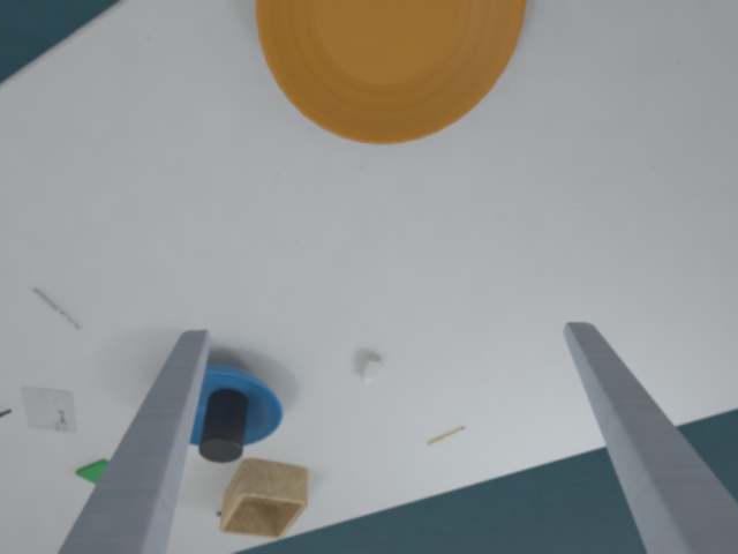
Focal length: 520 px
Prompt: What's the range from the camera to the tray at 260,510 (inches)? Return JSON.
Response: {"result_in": 30.5}

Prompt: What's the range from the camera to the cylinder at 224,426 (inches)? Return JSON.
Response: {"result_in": 21.7}

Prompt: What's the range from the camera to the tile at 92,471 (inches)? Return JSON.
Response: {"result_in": 27.0}

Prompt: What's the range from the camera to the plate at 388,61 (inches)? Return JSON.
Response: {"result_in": 14.4}

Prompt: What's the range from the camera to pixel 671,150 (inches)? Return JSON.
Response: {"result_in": 17.2}

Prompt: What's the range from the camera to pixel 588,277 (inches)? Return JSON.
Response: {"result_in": 20.7}

